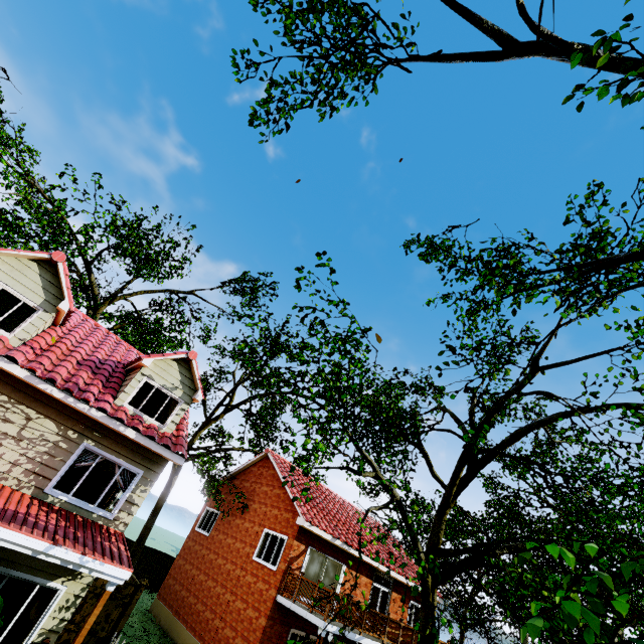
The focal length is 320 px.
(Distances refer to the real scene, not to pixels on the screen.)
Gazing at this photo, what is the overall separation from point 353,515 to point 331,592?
959 cm

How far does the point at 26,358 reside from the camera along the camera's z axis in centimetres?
884

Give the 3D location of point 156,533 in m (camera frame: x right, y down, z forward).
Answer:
(-37.91, 48.51, 73.75)

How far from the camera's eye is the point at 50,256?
9.64m

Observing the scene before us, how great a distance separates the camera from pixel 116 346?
1329cm

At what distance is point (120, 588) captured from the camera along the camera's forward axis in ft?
39.1

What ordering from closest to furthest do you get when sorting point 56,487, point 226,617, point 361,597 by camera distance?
point 56,487
point 226,617
point 361,597

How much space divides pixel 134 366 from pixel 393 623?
16.0m

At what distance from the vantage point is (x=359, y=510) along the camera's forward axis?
24.6 m

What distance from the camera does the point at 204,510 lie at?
21719 millimetres

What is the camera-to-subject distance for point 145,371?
10.9m

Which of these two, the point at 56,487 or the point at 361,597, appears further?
the point at 361,597

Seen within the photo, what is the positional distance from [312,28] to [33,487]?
12.7 meters

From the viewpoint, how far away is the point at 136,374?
35.2 feet

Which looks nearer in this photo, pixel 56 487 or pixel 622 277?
pixel 622 277

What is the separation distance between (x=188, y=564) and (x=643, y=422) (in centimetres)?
2297

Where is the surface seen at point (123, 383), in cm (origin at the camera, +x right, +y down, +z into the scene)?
(-688, 214, 1114)

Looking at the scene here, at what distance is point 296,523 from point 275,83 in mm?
17551

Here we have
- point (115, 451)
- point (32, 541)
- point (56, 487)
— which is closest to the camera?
point (32, 541)

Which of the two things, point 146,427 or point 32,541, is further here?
point 146,427

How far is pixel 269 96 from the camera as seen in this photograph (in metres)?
7.04

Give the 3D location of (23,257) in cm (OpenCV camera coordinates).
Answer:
(-866, -188, 935)

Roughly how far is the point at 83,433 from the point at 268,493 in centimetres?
1212
